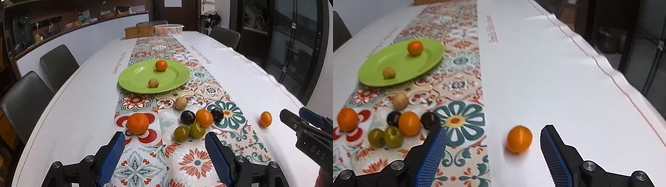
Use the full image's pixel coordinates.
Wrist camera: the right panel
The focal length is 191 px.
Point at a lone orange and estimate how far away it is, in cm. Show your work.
Position in the image: (519, 138)
Opposite edges: (506, 136), (531, 144)
Size in pixels = sqrt((531 - 506)^2 + (144 - 136)^2) = 26 px
Actual size: about 3.0 cm
Depth = focal length * actual size / size in pixels = 191 * 3.0 / 26 = 22.0 cm
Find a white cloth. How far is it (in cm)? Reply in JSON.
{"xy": [552, 81], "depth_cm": 34.4}
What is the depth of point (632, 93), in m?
0.291
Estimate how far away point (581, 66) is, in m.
0.384
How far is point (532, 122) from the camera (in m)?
0.261
